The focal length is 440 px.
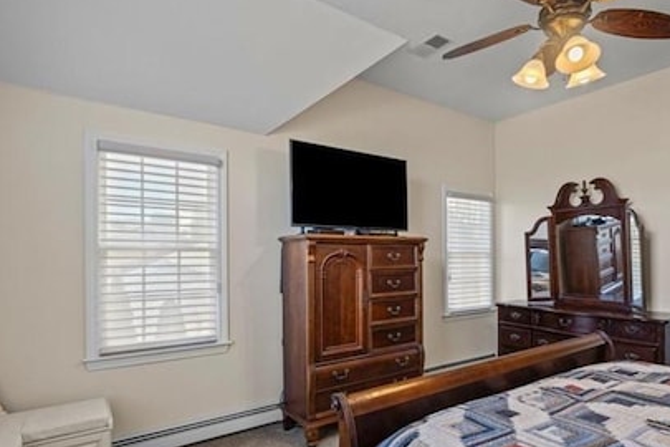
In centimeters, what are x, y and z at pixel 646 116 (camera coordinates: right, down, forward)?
(278, -95, 365)

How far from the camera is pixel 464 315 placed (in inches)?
181

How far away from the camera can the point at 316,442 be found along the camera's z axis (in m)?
3.05

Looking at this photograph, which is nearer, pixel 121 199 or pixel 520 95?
pixel 121 199

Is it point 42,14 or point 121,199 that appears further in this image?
point 121,199

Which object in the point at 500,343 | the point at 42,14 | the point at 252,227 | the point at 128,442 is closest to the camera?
the point at 42,14

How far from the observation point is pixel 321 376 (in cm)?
308

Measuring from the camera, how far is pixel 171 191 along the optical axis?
332 cm

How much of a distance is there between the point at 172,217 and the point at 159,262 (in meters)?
0.33

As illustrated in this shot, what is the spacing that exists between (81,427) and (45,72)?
200 cm

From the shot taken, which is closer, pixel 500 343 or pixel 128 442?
pixel 128 442

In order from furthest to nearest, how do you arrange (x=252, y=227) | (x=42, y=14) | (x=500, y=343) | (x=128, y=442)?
(x=500, y=343)
(x=252, y=227)
(x=128, y=442)
(x=42, y=14)

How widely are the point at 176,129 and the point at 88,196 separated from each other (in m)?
0.73

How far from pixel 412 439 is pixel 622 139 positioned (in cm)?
375

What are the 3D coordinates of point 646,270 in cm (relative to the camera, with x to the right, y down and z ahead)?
(277, 42, 352)

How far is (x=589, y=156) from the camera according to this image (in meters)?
4.07

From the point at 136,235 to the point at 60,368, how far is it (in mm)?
926

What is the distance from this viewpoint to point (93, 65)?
9.33 ft

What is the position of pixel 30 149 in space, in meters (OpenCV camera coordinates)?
(-1.77, -0.41, 2.95)

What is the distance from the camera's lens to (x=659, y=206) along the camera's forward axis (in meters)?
3.50

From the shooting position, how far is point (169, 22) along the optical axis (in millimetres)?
2653

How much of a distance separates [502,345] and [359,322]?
6.17ft

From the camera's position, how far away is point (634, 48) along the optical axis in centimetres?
326
